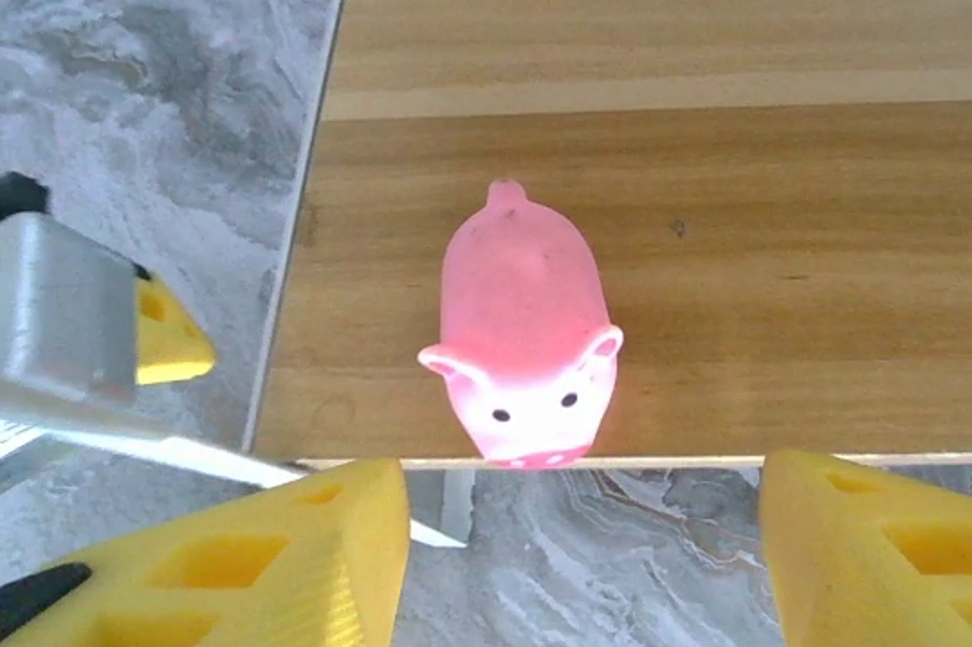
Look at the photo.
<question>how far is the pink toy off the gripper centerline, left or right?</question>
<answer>Left: 1cm.</answer>
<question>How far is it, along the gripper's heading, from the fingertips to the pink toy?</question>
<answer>About 2cm.</answer>
